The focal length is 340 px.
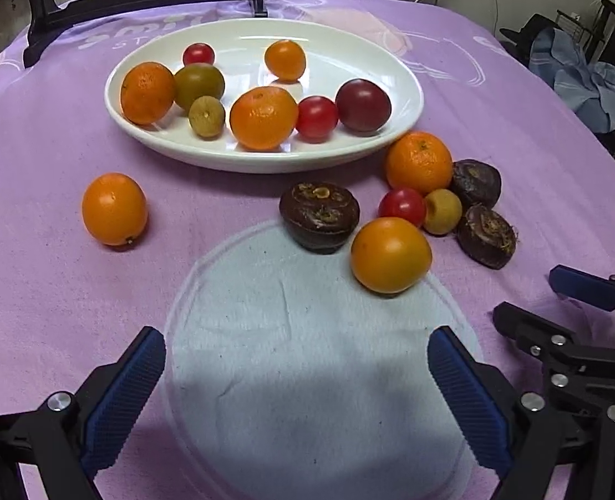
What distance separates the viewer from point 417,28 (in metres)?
0.419

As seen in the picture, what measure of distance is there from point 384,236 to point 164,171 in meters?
0.144

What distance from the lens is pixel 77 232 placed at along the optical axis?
0.170m

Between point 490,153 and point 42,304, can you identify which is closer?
point 42,304

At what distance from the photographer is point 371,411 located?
13.7 centimetres

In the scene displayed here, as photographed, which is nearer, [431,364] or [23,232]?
[431,364]

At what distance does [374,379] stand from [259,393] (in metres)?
0.052

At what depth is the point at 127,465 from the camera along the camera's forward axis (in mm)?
108

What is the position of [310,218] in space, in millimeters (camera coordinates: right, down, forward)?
(2, -15, 170)

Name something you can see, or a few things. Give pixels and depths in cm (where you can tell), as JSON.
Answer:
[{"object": "mandarin", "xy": [418, 163], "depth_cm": 19.3}, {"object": "tomato", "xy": [402, 206], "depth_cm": 18.1}, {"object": "dark water chestnut", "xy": [319, 215]}, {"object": "white oval plate", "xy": [265, 156], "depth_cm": 16.7}]

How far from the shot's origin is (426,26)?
43.0 centimetres

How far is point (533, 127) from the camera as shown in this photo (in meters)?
0.303

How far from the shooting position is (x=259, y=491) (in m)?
0.111

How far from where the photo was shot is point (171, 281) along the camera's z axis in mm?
163

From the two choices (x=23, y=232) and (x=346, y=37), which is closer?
(x=23, y=232)

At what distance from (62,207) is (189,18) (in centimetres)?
35.3

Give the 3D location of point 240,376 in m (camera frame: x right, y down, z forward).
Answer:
(-0.029, 0.056, 0.140)

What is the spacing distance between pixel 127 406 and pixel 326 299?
0.109m
